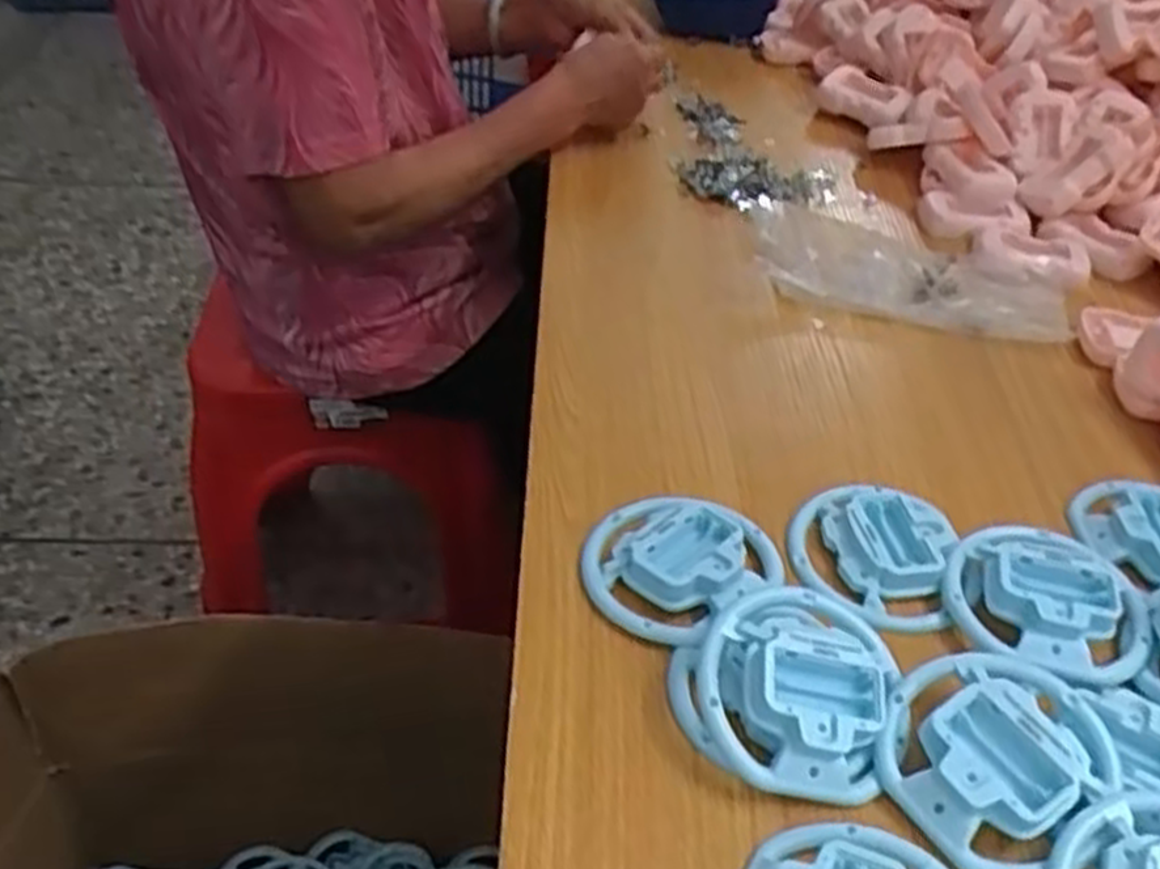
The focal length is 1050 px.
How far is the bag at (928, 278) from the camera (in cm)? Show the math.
Endpoints: (753, 238), (1071, 338)
Actual size ≈ 25.1 cm
Size in the image = √((1071 - 753)² + (338 - 238)²) = 333 px
Depth = focal length × actual size / size in the image = 1050 × 25.1 / 333 = 79.1 cm
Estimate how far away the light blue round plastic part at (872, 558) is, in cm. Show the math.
Endpoints: (786, 541), (958, 541)
Actual size ≈ 9.4 cm
Size in the image = 958 - 786 = 172 px
Depth = focal length × actual size / size in the image = 1050 × 9.4 / 172 = 57.4 cm
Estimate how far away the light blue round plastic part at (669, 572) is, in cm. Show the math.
Endpoints: (579, 574), (785, 574)
Actual size ≈ 10.8 cm
Size in the image = 785 - 579 = 206 px
Depth = focal length × actual size / size in the image = 1050 × 10.8 / 206 = 55.0 cm
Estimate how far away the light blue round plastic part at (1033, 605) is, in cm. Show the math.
Endpoints: (944, 569), (1151, 638)
Actual size ≈ 11.3 cm
Size in the image = √((1151 - 944)² + (638 - 569)²) = 218 px
Depth = focal length × actual size / size in the image = 1050 × 11.3 / 218 = 54.4 cm
